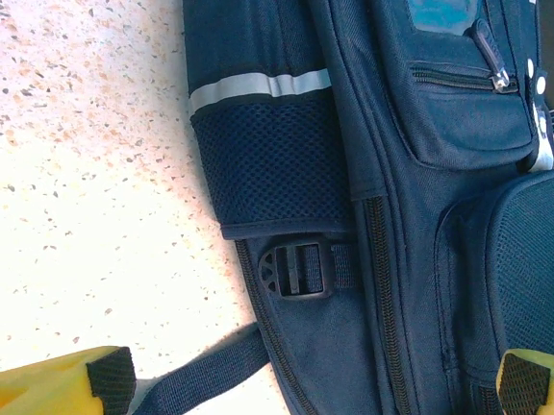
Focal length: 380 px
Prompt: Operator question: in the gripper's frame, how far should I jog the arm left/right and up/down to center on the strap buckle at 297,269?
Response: 9 mm to the left and 39 mm down

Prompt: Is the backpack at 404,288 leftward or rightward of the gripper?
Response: Right

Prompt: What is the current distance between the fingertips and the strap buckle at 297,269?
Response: 111 mm

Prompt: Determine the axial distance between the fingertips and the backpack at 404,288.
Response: 78 mm

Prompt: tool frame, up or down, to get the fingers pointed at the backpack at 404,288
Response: Down

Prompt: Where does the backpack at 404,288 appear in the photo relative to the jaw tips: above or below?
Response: Above

